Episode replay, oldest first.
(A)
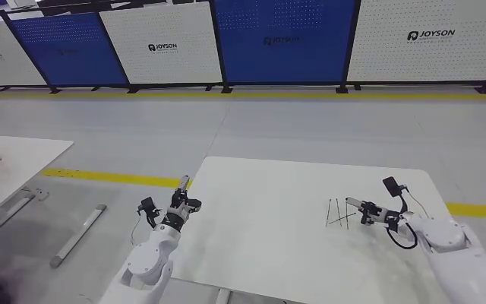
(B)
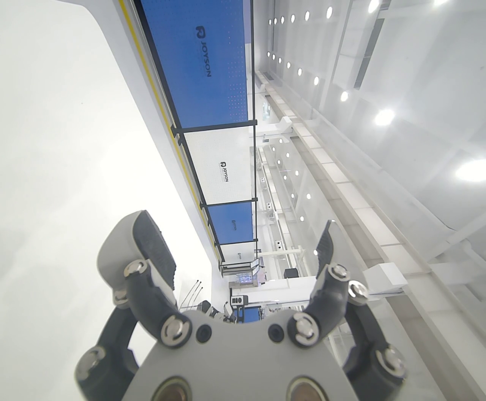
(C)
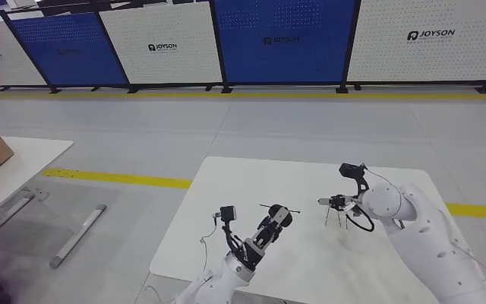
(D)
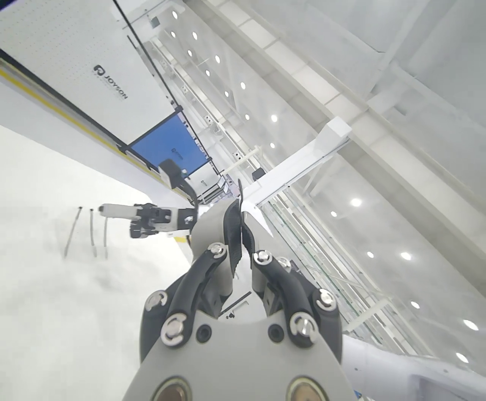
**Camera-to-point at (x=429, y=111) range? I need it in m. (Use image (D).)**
2.0m

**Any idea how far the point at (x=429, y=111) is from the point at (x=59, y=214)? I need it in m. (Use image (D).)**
3.4m

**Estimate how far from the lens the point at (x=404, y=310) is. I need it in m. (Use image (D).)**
3.6m

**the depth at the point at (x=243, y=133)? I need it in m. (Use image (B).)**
2.2m

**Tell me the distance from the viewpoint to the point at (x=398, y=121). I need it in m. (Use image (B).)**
2.5m

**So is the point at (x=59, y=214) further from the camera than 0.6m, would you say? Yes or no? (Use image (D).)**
no

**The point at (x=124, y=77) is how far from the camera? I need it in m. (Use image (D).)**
1.7m

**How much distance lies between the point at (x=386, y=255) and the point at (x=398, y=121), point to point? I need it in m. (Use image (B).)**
2.2m

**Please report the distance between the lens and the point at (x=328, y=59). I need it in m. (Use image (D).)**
2.7m

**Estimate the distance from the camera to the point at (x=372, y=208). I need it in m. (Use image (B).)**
3.4m

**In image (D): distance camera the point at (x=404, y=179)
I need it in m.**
2.3m

